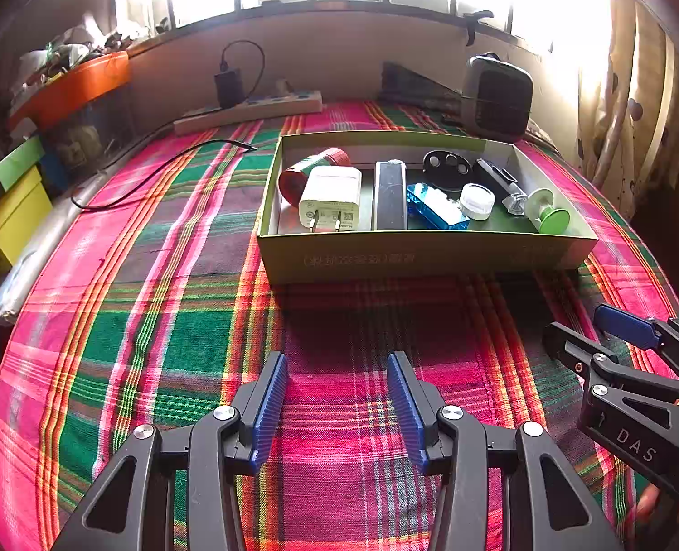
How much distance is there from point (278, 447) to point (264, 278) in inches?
3.74

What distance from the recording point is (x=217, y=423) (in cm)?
6.8

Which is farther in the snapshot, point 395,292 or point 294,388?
point 395,292

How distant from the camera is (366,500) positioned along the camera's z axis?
8.4cm

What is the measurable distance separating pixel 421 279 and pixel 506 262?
6.0cm

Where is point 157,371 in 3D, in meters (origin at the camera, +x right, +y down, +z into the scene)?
(-0.097, 0.050, 0.119)

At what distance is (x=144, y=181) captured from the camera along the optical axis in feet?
0.850

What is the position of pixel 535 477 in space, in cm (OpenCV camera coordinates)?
(4.9, 4.9, 4.2)

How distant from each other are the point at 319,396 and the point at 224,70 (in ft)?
1.635

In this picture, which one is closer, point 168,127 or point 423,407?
point 423,407

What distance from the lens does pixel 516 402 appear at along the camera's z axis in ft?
0.355

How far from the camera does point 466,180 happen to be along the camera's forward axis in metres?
0.218

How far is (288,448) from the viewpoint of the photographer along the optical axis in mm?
99

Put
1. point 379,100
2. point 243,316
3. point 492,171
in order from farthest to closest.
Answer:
point 379,100
point 492,171
point 243,316

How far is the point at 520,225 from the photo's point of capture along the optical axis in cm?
19.8

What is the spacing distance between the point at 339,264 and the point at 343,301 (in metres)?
0.020

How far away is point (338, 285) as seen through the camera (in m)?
0.157

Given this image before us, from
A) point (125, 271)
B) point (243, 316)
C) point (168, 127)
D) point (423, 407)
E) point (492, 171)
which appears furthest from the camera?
point (168, 127)

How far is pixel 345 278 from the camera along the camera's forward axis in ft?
0.512

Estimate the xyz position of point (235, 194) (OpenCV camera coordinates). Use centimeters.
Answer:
(-9.0, -7.2, 22.4)

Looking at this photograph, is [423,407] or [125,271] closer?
[423,407]

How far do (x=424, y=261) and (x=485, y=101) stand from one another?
1.107 ft

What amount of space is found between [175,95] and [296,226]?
19.94 inches
